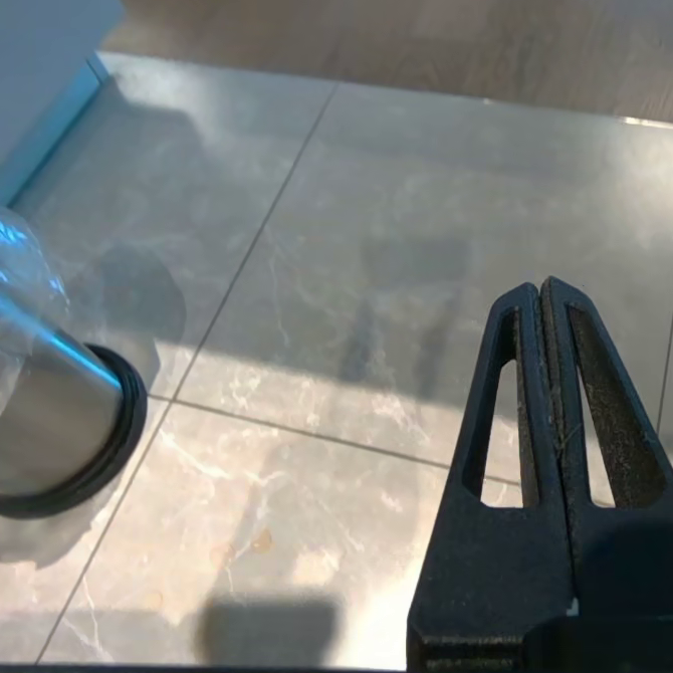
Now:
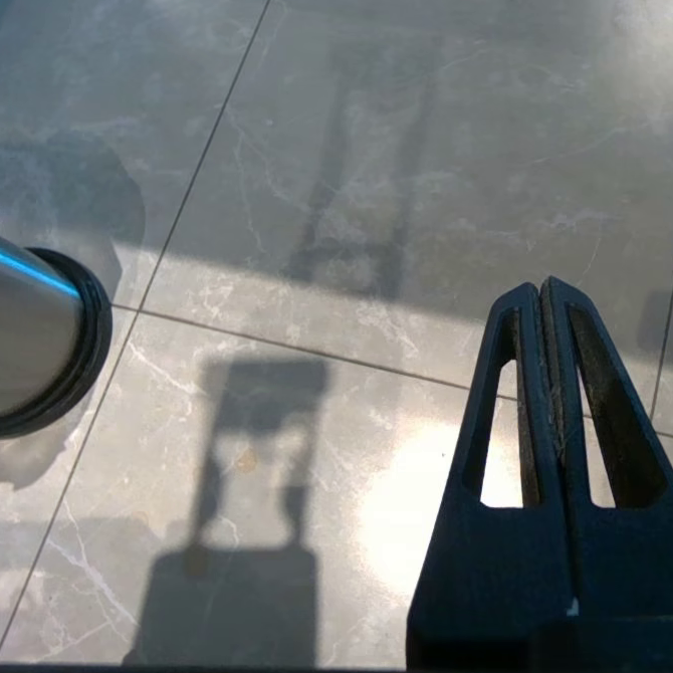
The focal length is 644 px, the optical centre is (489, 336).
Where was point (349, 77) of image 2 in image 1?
[373, 202]
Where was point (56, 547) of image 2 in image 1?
[70, 626]
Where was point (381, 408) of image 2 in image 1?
[392, 491]
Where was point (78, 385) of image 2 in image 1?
[110, 467]
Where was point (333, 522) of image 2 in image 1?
[343, 601]
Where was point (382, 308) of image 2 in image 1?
[396, 400]
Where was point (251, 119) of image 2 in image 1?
[287, 235]
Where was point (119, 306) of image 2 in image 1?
[154, 397]
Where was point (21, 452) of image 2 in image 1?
[48, 532]
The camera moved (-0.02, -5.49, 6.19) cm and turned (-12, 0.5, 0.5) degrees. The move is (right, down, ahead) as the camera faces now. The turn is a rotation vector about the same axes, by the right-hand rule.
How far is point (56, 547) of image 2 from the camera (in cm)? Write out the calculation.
In image 1: (70, 626)
Lens distortion: small
Corrected for the turn = (70, 626) rotated by (12, -0.5, -0.5) degrees = (93, 480)
Parallax in y = 480 - 547 = -67 px
Pixels from centre = 480 - 336 = 144 px
Depth = (focal length * move down - pixels from centre * move ahead) / parallax = (644 * (-5.49) - 144 * 6.19) / (-67) = (-3535.56 - 891.36) / (-67) = -4426.92 / (-67) = 66.1 cm
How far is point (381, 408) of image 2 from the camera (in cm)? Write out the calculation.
In image 1: (392, 491)
Lens distortion: small
Corrected for the turn = (392, 491) rotated by (12, -0.5, -0.5) degrees = (390, 354)
Parallax in y = 354 - 408 = -54 px
Pixels from centre = 354 - 336 = 18 px
Depth = (focal length * move down - pixels from centre * move ahead) / parallax = (644 * (-5.49) - 18 * 6.19) / (-54) = (-3535.56 - 111.42) / (-54) = -3646.98 / (-54) = 67.5 cm
